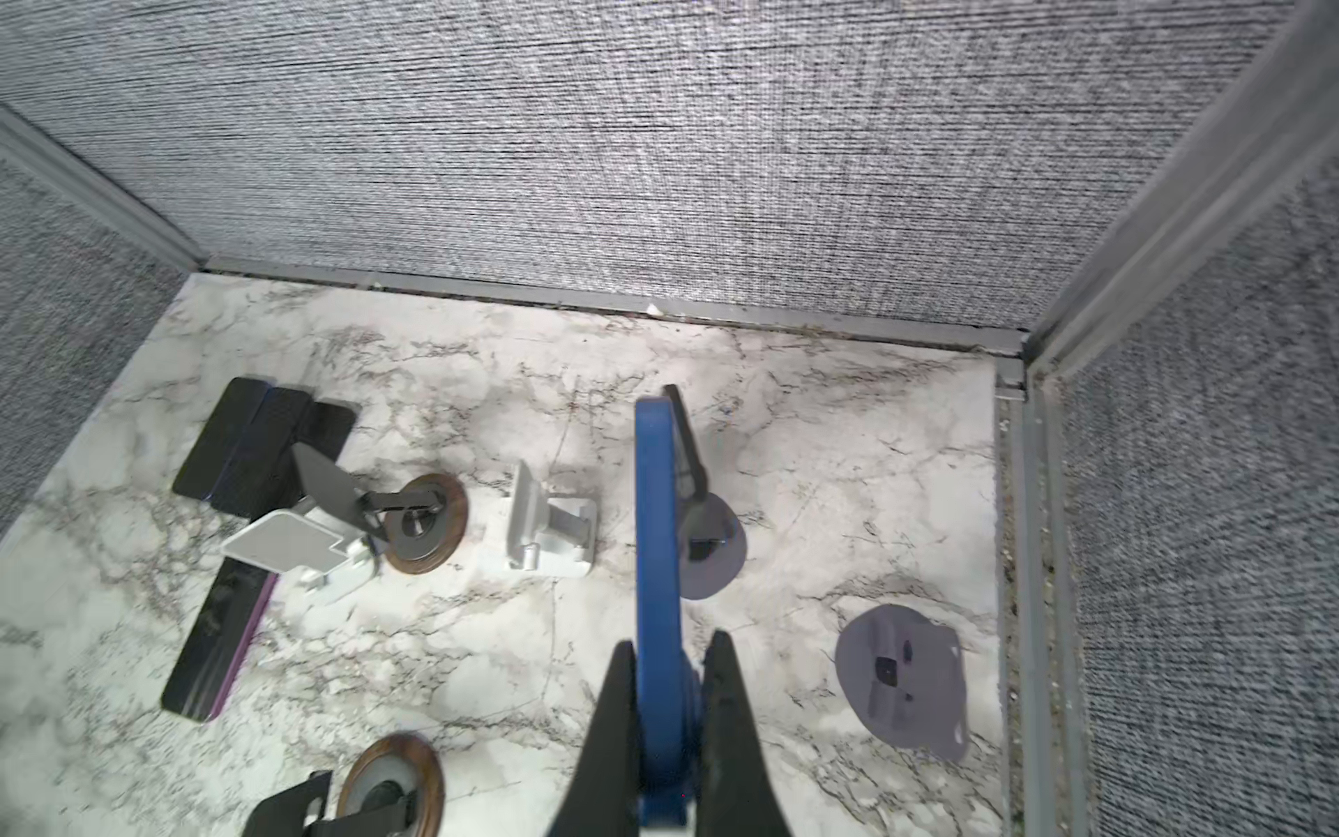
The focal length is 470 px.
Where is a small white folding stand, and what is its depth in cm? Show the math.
Pixel: (304, 545)
Edge pixels: (257, 520), (364, 582)
Apparent size = sqrt((364 - 257)^2 + (582 - 520)^2) = 124 px
Real size: about 10.9 cm
Distance = focal length * real size / apparent size = 470 * 10.9 / 124 = 41.3 cm
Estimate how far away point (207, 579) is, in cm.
50.7
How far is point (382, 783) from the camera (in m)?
0.376
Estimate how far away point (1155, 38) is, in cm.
25.1
